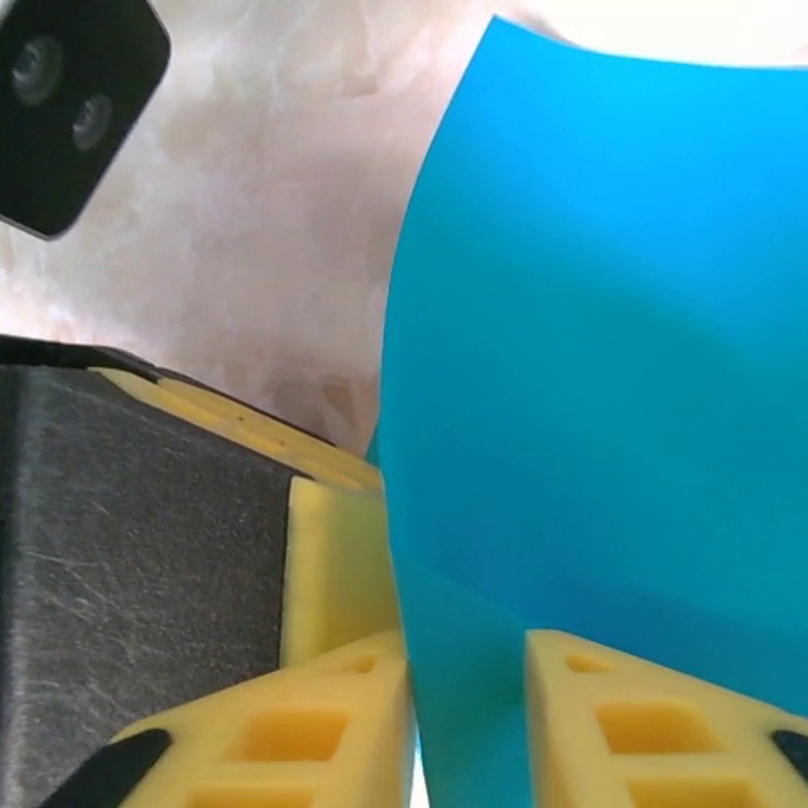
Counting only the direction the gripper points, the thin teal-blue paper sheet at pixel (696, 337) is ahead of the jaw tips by 0.028 meters.
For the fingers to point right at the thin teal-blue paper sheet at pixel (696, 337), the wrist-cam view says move up.
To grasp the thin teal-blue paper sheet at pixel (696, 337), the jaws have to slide right.
